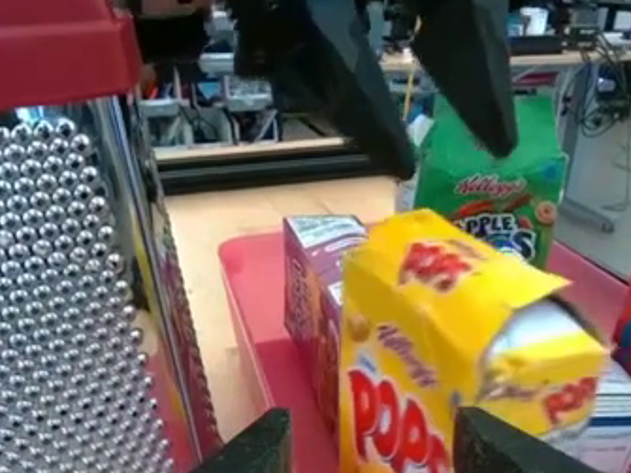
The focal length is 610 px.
How much more must the gripper move forward for its fingers to be level with the green box @ (x=488, y=183)?
A) 21 centimetres B) 93 centimetres C) 45 centimetres

A)

wrist camera: gripper needs up or down to point at the green box @ (x=488, y=183)?
A) down B) up

B)

Does reaching the green box @ (x=488, y=183) mean moving the hand left or right?
A) left B) right

B)

